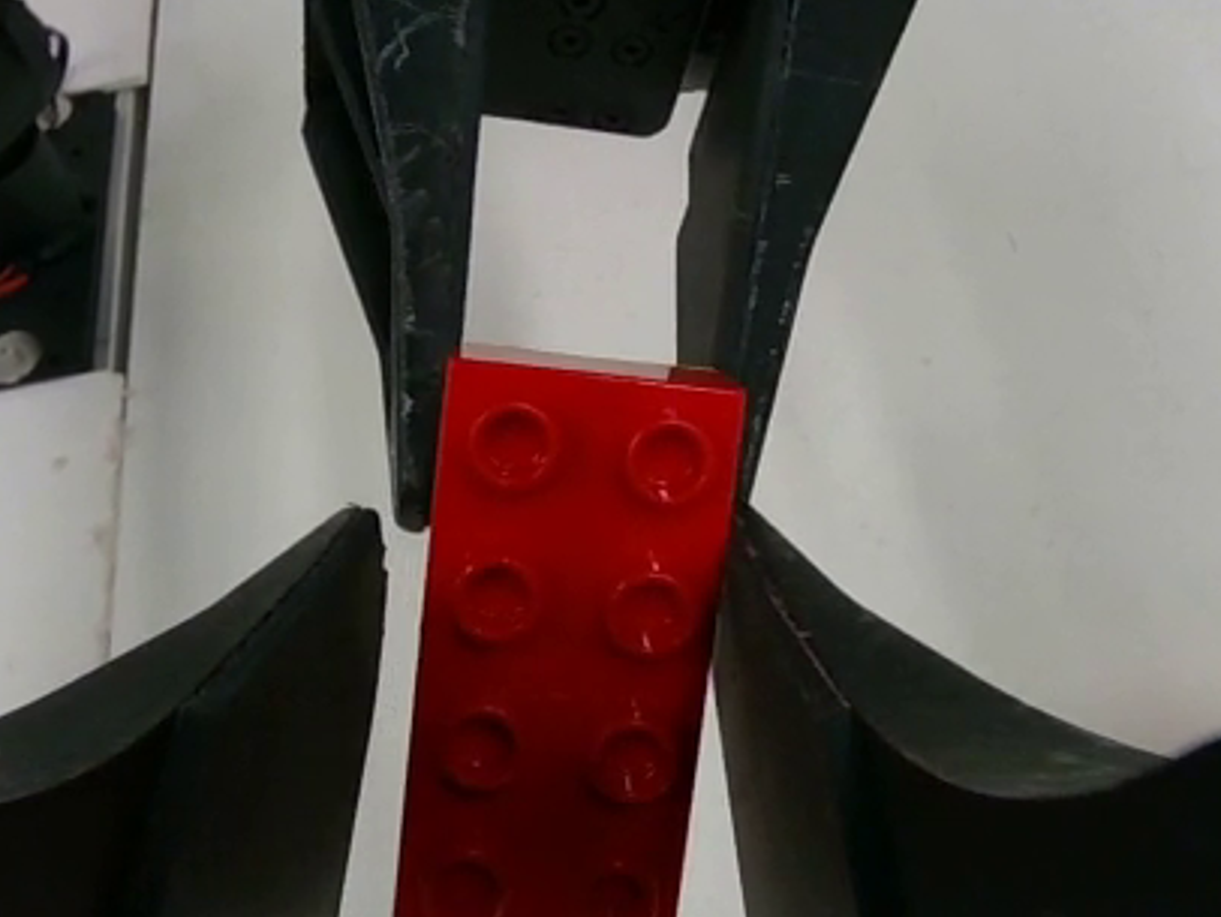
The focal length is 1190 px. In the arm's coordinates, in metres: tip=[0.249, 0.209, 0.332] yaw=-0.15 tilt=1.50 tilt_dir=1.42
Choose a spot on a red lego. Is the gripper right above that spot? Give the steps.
Red lego: pixel (584, 482)
Spot straight below the gripper: (545, 531)
Gap right in the picture ≈ 0.006 m
Gap up in the picture ≈ -0.008 m (measured in the arm's xy plane; from this camera angle, the point appears above the landing spot)
Picture right, in the arm's axes = (cos(yaw), sin(yaw)) = (cos(-0.15), sin(-0.15)) = (0.989, -0.149)
Picture up, in the arm's axes = (-sin(yaw), cos(yaw)) = (0.149, 0.989)
Move = gap right × picture right + gap up × picture up = 0.006 × (0.989, -0.149) + (-0.008) × (0.149, 0.989) = (0.005, -0.009) m
Goal = tip + move = (0.249, 0.209) + (0.005, -0.009) = (0.254, 0.200) m
Distance to move = √(0.005² + (-0.009)²) = 0.010 m
Lined up (within 0.02 m)? 0.010 < 0.02, so yes
